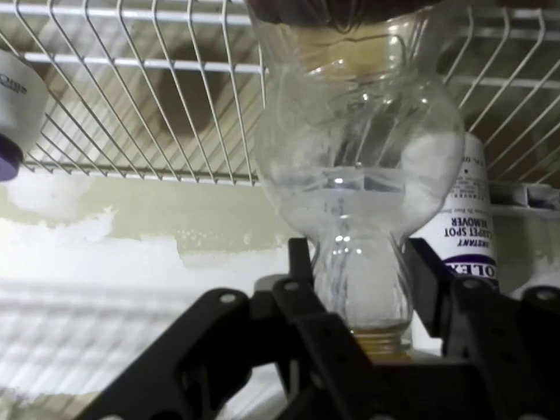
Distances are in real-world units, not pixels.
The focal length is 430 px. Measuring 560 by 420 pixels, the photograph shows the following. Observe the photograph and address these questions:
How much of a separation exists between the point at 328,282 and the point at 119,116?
0.368 m

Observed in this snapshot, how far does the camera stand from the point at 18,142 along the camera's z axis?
1.179 feet

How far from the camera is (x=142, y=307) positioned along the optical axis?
0.564 m

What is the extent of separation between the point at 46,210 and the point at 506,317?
2.077ft

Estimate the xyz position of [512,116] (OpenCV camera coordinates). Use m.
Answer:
(0.218, -0.087, 0.402)

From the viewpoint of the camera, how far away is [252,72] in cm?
35.6

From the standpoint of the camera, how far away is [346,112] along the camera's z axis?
0.588 ft

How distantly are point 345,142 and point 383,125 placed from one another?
0.018 m

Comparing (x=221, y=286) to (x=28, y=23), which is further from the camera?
(x=221, y=286)

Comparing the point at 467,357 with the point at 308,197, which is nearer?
the point at 467,357

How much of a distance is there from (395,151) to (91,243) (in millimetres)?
523

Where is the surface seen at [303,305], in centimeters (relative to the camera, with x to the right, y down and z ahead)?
(0.6, 2.6, 11.5)

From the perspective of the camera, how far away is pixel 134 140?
51.2 centimetres

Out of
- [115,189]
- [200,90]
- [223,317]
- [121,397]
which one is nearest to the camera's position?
[121,397]

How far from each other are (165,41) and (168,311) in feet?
1.162

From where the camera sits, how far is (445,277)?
0.438ft

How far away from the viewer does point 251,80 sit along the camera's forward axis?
1.243 ft

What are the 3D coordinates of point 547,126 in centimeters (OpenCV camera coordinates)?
(25.8, -8.1, 41.3)

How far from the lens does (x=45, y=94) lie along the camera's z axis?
38.9cm

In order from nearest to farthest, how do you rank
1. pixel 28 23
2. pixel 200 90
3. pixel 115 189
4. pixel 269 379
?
pixel 28 23, pixel 200 90, pixel 269 379, pixel 115 189

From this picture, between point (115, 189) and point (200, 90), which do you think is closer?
point (200, 90)

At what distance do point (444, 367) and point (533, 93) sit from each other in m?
0.350

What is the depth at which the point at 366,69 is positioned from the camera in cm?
18.4
